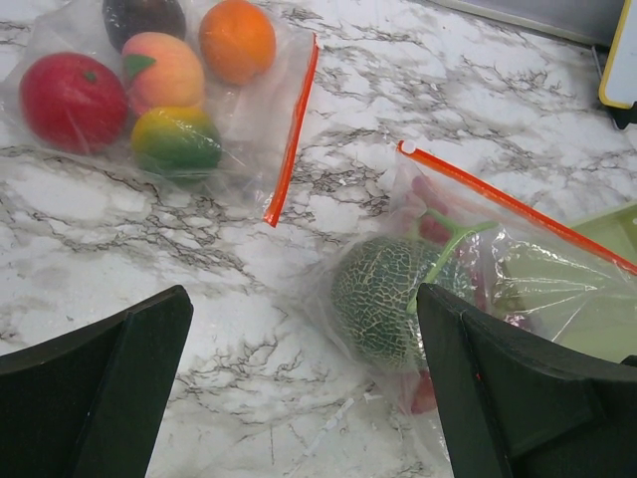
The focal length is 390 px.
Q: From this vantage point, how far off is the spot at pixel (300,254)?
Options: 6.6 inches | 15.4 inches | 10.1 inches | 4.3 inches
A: 15.4 inches
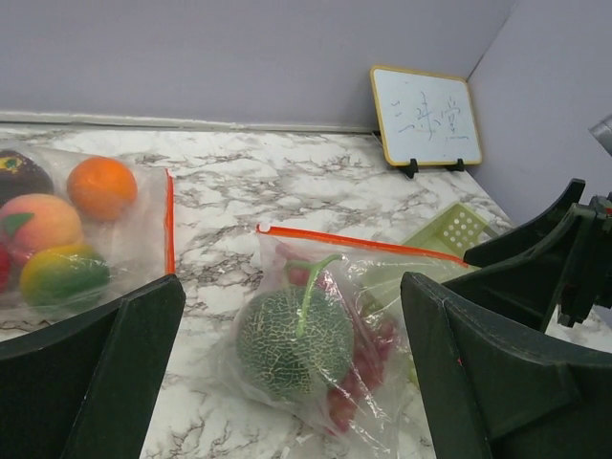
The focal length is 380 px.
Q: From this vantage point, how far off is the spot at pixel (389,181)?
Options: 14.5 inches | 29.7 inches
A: 29.7 inches
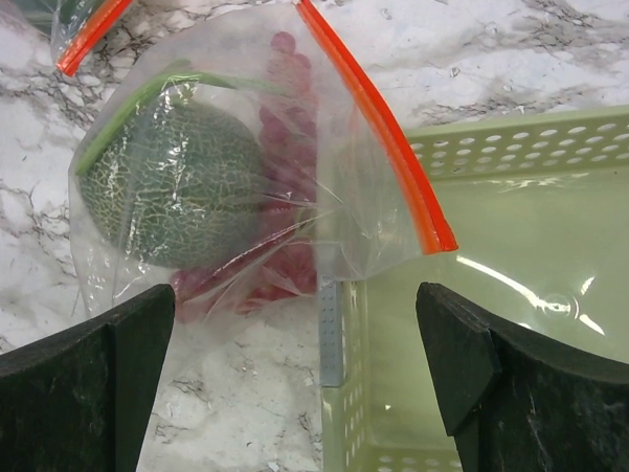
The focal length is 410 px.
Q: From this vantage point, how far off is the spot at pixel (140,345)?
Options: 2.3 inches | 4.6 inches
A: 4.6 inches
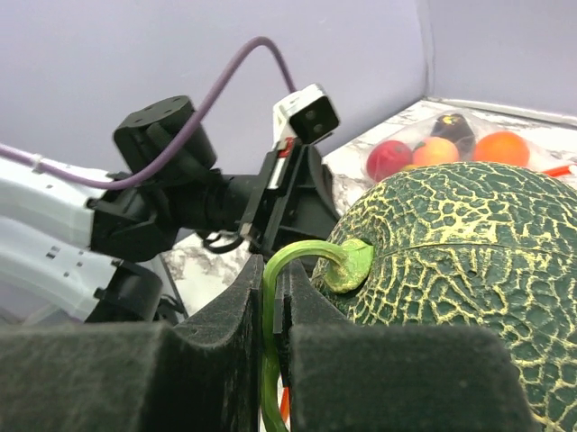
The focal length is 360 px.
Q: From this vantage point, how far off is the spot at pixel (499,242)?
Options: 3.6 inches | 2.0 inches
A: 3.6 inches
